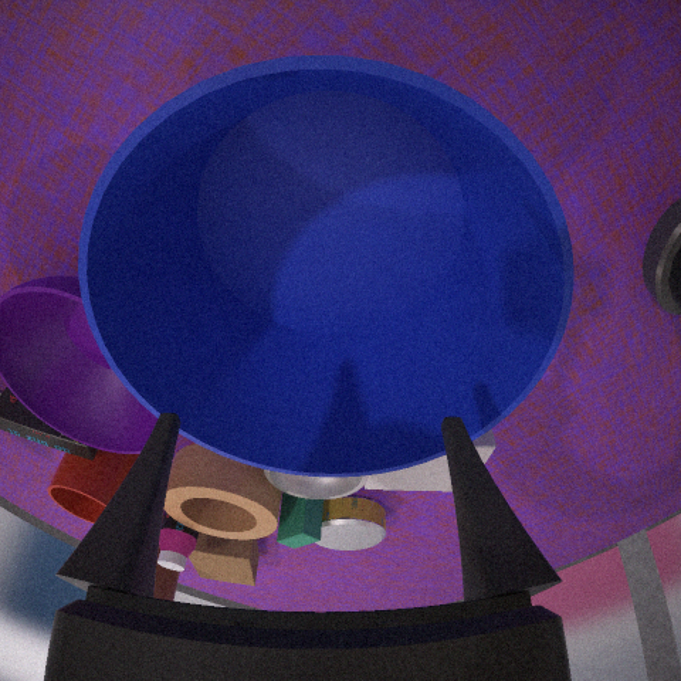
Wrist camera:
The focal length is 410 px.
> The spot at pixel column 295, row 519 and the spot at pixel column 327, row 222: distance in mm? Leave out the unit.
285
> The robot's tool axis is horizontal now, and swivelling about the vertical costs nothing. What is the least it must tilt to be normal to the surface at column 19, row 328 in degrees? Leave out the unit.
31
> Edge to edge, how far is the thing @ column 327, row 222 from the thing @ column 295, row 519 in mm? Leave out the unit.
178
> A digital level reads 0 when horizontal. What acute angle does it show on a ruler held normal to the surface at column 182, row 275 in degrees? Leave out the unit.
13
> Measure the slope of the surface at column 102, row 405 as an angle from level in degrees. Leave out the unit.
55
